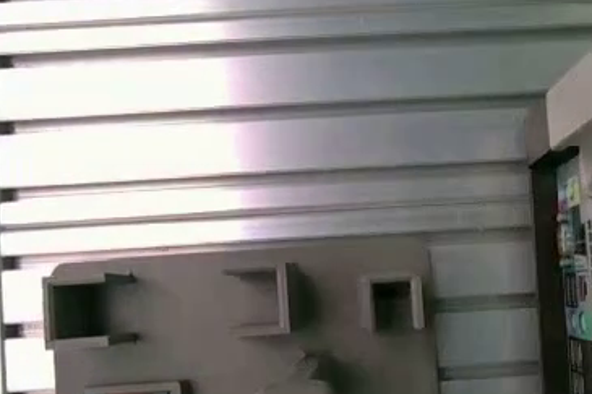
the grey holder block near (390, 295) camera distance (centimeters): 35.7
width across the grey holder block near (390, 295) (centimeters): 3.2
